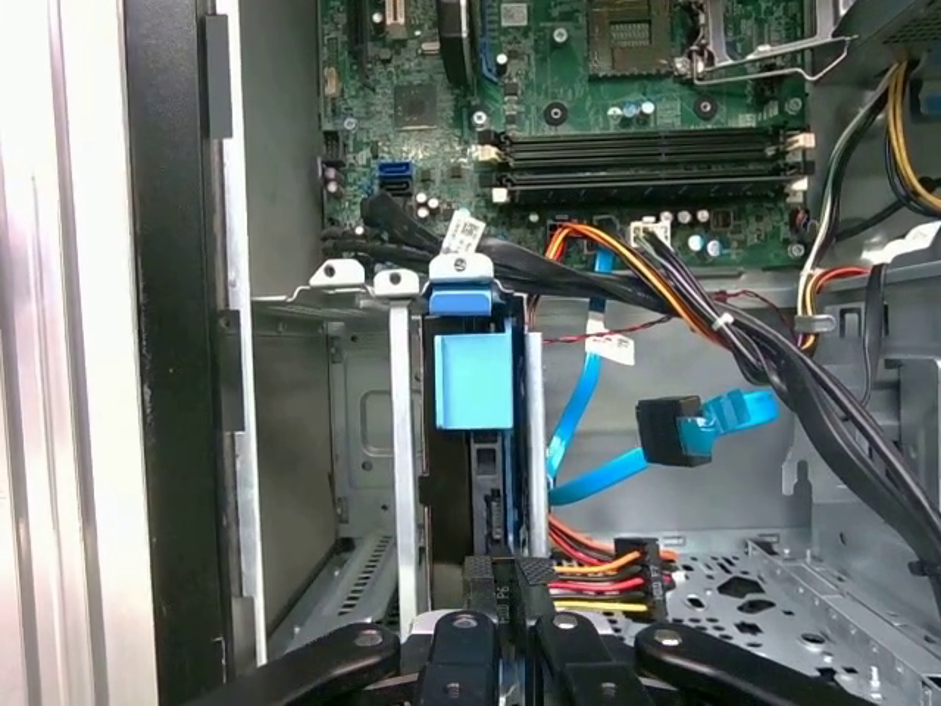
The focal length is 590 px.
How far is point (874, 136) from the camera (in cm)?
29.1
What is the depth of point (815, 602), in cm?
23.7
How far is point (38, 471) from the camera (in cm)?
33.5
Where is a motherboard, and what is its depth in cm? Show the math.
Position in the image: (537, 113)
Endpoints: (324, 134), (804, 134)
Span in the image = 804 - 324 = 480 px
True span ≈ 23.2 cm
Depth = focal length * true span / span in the image = 590 * 23.2 / 480 = 28.5 cm
